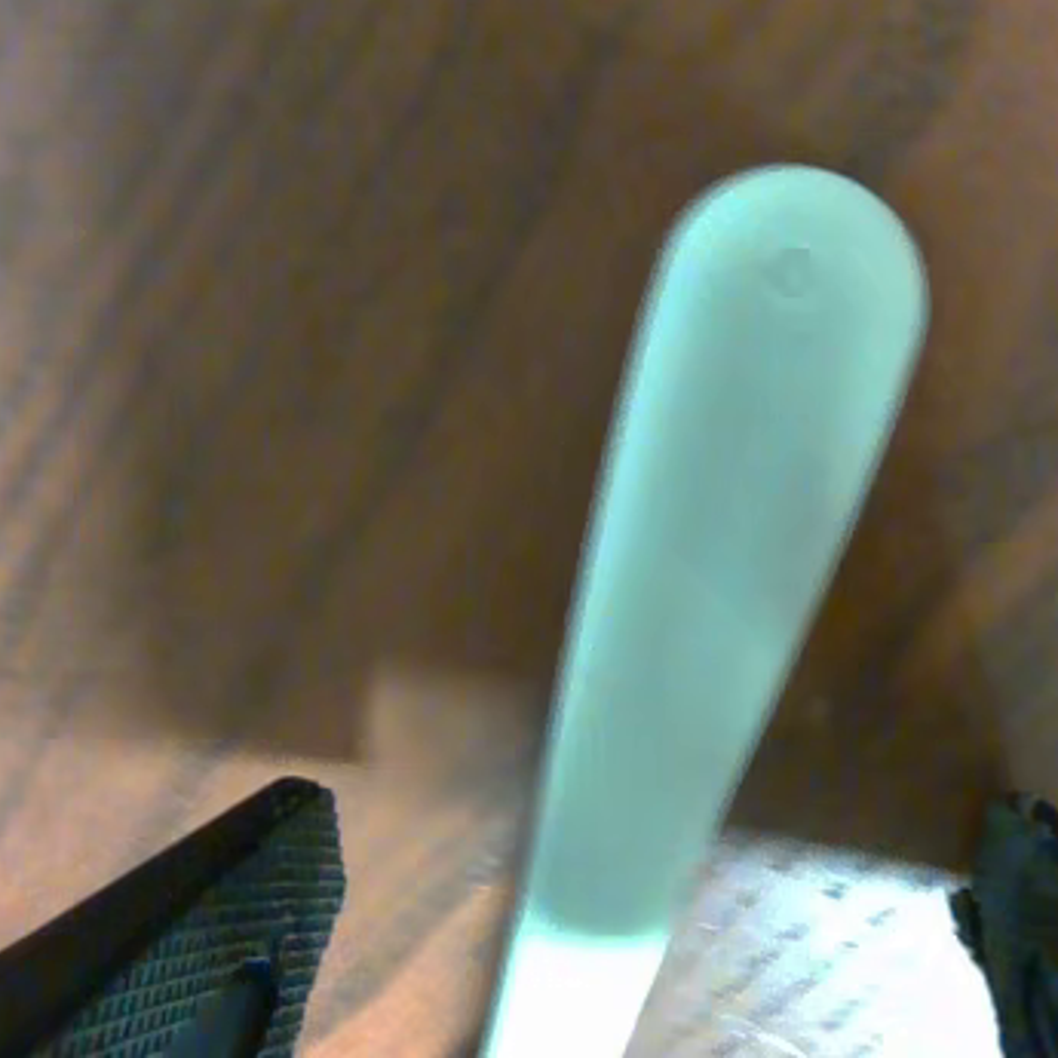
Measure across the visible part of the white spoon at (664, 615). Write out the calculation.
True size ≈ 2.2 cm
Endpoints: (576, 586), (791, 658)
Size in pixels = √((791 − 576)² + (658 − 586)²) = 227 px
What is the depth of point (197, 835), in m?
0.08
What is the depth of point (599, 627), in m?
0.10
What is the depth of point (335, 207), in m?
0.10
